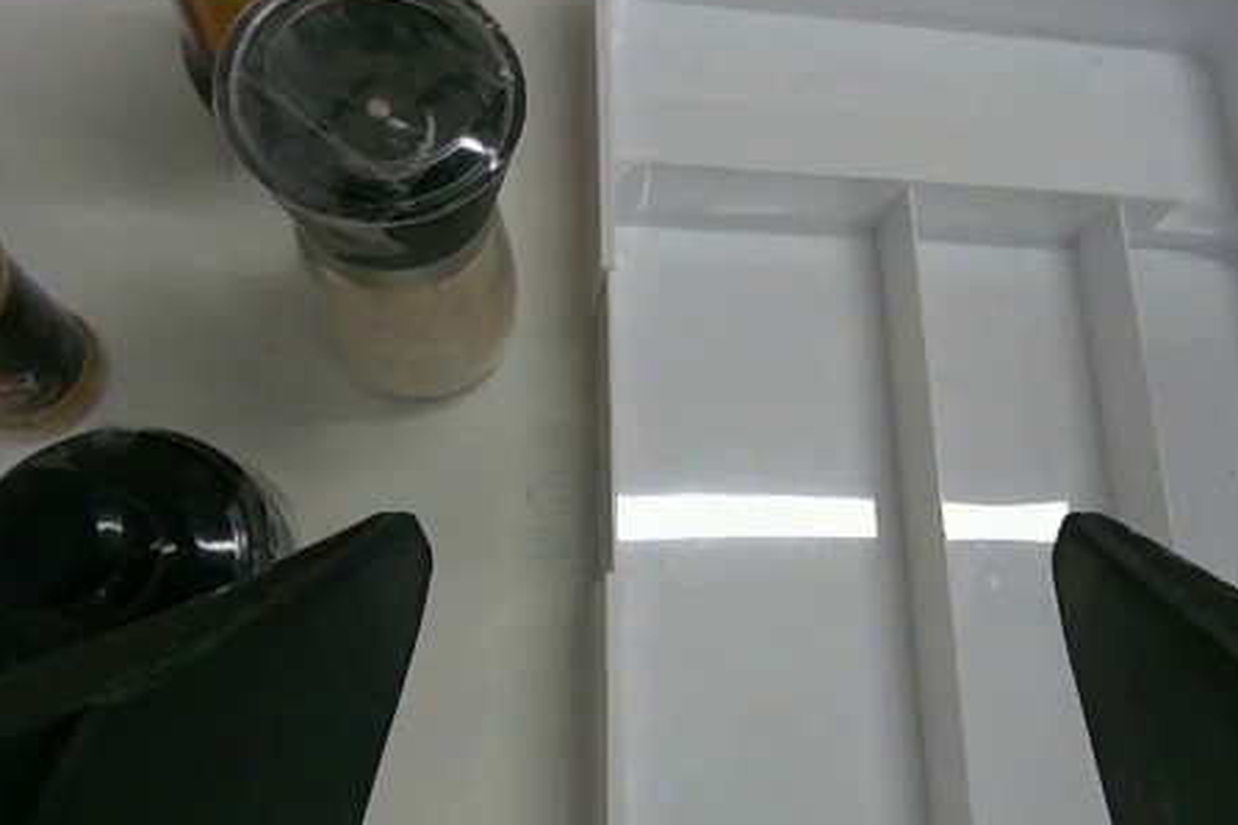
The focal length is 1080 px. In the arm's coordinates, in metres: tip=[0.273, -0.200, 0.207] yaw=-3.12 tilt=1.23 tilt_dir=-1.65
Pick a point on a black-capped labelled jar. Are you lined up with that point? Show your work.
Black-capped labelled jar: at (369, 92)
Spot straight below the gripper: (596, 669)
Error right in the picture ~ -0.065 m
Error up in the picture ~ 0.105 m
Picture right, in the arm's axes = (cos(yaw), sin(yaw)) = (cos(-3.12), sin(-3.12)) = (-1.000, -0.022)
Picture up, in the arm's axes = (-sin(yaw), cos(yaw)) = (0.022, -1.000)
Move = error right * picture right + error up * picture up = -0.065 * (-1.000, -0.022) + 0.105 * (0.022, -1.000) = (0.067, -0.104) m
New position = tip + move = (0.273, -0.200) + (0.067, -0.104) = (0.340, -0.304) m
Length of the move = sqrt(0.067**2 + (-0.104)**2) = 0.124 m
Lined up (within 0.02 m)? 0.124 >= 0.02, so no
